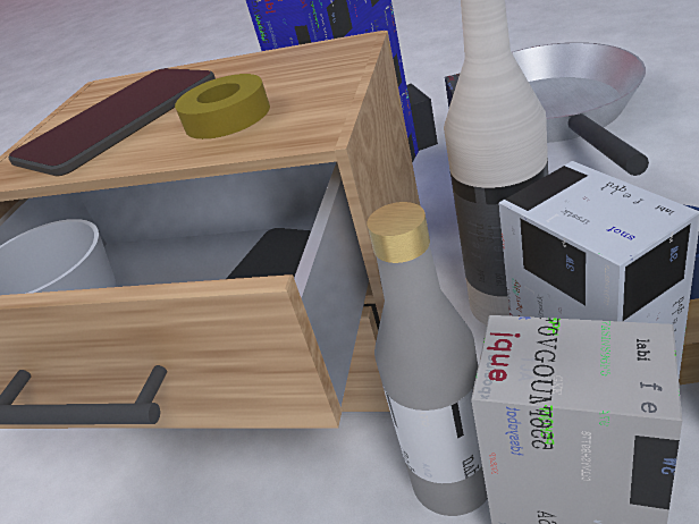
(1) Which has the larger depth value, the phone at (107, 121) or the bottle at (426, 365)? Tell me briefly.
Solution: The phone is farther.
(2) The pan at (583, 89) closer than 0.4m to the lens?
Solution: No.
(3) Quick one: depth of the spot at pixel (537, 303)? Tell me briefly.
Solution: Looks like 0.411m.
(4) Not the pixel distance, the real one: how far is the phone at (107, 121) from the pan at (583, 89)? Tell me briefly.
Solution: Somewhere around 0.665m.
